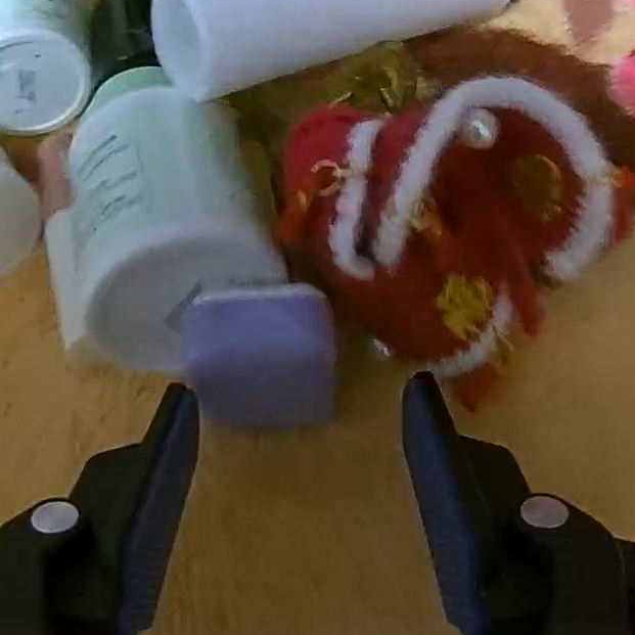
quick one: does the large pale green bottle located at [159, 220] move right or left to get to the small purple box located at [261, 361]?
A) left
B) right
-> B)
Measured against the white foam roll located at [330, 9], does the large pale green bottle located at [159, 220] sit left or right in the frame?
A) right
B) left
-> B)
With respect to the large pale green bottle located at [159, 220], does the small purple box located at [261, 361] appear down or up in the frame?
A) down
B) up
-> A)
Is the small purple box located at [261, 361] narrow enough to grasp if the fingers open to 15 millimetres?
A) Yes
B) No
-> B)
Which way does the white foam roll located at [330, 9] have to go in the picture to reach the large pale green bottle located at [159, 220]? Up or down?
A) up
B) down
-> B)
